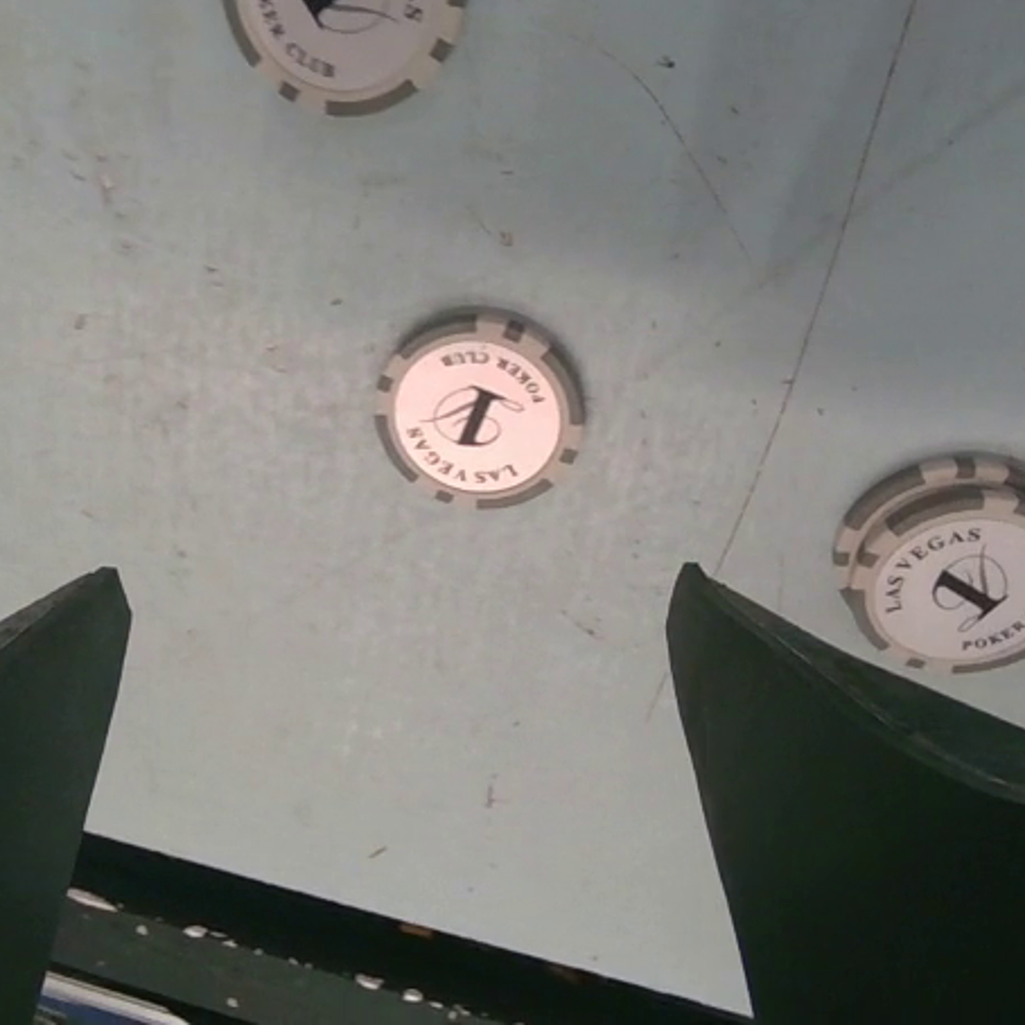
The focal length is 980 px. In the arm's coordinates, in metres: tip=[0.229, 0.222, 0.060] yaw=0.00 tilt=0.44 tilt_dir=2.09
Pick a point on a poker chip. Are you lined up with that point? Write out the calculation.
Poker chip: at (344, 10)
Going straight down, the gripper lands at: (452, 449)
Gap right in the picture ≈ -0.020 m
Gap up in the picture ≈ 0.078 m
Picture right, in the arm's axes = (cos(yaw), sin(yaw)) = (cos(0.00), sin(0.00)) = (1.000, 0.000)
Picture up, in the arm's axes = (-sin(yaw), cos(yaw)) = (0.000, 1.000)
Move = gap right * picture right + gap up * picture up = -0.020 * (1.000, 0.000) + 0.078 * (0.000, 1.000) = (-0.020, 0.078) m
New position = tip + move = (0.229, 0.222) + (-0.020, 0.078) = (0.209, 0.300) m
Length of the move = sqrt((-0.020)^2 + 0.078^2) = 0.081 m
Lined up (within 0.02 m)? 0.081 >= 0.02, so no
